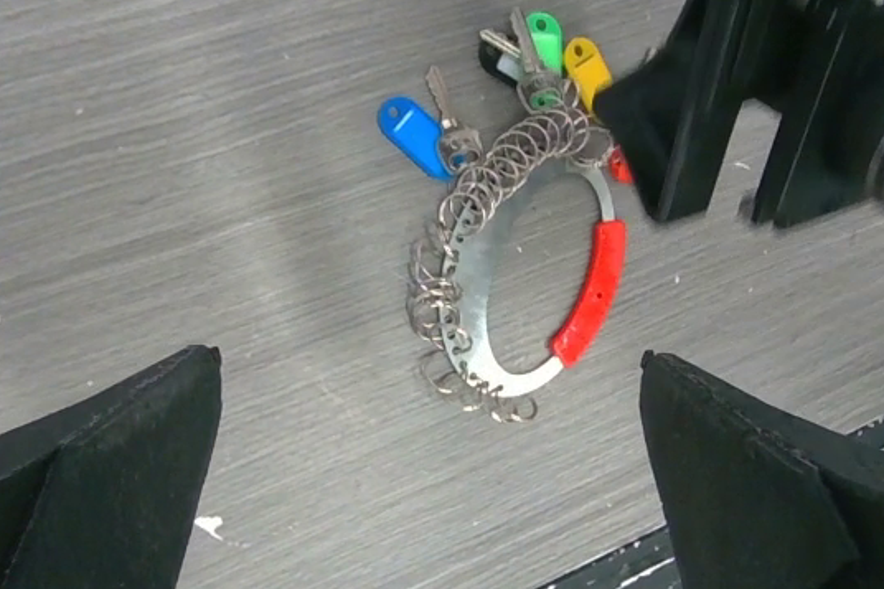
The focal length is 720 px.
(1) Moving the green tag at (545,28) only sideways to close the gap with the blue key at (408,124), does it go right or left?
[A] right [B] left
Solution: [B]
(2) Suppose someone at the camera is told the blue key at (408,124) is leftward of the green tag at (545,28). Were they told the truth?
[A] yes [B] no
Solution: [A]
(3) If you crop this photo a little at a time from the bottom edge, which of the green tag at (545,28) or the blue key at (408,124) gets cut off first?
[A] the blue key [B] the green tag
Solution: [A]
